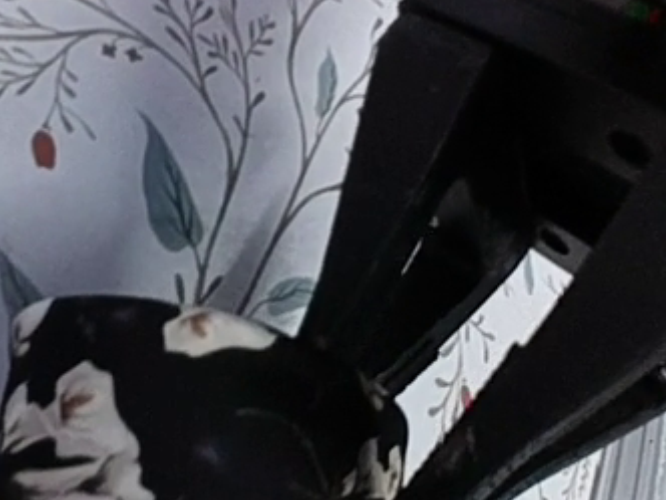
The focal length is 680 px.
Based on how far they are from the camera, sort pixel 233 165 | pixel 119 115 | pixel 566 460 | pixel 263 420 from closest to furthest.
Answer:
1. pixel 263 420
2. pixel 566 460
3. pixel 119 115
4. pixel 233 165

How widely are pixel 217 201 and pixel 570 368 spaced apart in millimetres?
97

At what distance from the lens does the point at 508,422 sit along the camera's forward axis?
0.084 meters

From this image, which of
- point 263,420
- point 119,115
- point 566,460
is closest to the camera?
point 263,420

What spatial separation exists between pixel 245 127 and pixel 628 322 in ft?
0.378

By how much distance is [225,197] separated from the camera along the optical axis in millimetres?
158

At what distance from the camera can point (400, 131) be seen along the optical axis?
3.91 inches

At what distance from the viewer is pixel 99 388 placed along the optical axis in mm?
76

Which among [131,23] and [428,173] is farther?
[131,23]

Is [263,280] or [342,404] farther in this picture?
[263,280]

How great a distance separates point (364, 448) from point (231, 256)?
0.244 feet

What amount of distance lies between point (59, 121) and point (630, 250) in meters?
0.108

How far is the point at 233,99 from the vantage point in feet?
0.558

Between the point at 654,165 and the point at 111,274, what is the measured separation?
0.323 feet

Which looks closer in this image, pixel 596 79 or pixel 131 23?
pixel 596 79

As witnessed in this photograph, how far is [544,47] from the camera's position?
93 millimetres

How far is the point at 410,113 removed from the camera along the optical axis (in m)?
0.099

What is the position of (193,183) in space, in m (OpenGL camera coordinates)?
(-0.031, 0.015, -0.152)

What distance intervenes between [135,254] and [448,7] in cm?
7.7

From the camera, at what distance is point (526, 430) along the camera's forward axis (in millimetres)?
83

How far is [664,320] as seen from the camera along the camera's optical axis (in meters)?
0.077

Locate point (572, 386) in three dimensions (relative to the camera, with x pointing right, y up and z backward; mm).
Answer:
(30, -17, -81)

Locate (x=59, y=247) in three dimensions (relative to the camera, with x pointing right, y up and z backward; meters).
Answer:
(-0.051, 0.001, -0.122)
